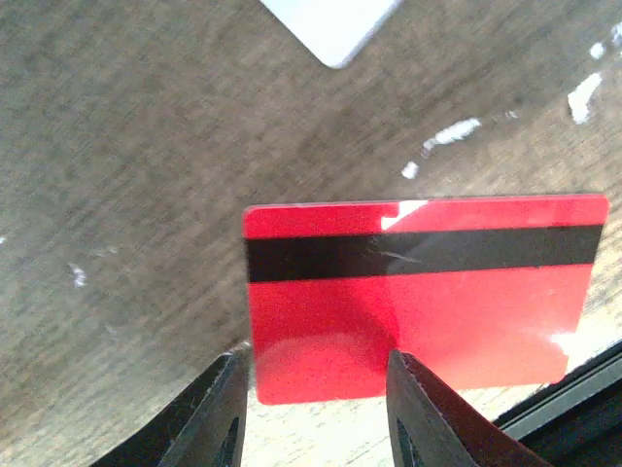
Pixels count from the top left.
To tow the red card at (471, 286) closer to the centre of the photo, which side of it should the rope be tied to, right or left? left
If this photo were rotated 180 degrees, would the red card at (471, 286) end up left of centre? yes
